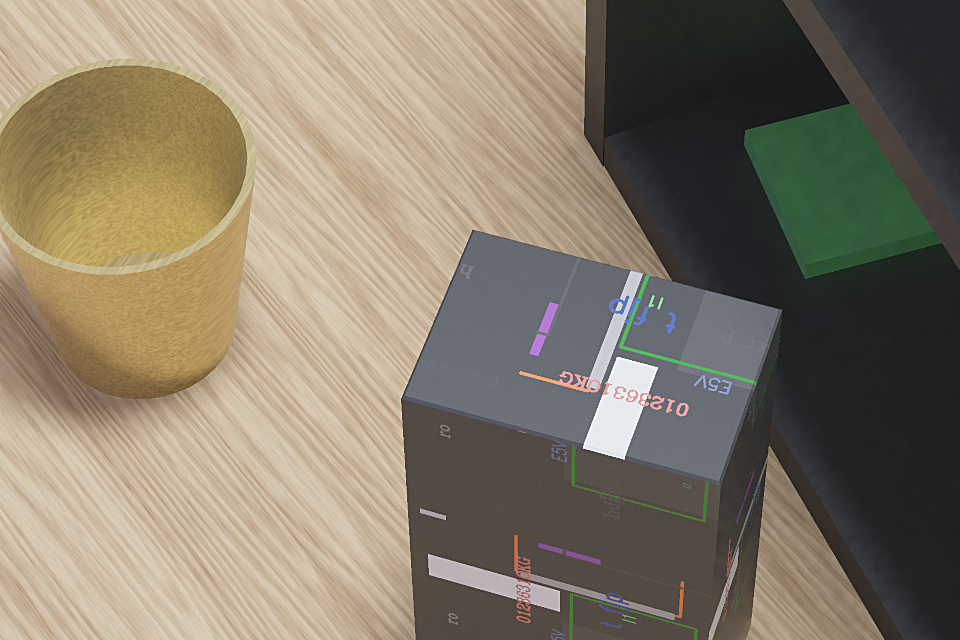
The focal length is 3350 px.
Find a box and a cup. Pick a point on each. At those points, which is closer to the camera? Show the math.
Box: at (586, 452), depth ≈ 91.9 cm
Cup: at (129, 202), depth ≈ 115.5 cm
Depths: 91.9 < 115.5
Closer to the camera: box
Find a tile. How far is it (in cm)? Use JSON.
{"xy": [835, 191], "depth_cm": 115.8}
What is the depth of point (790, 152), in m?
1.169
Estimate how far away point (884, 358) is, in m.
1.127
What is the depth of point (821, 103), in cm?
119.2
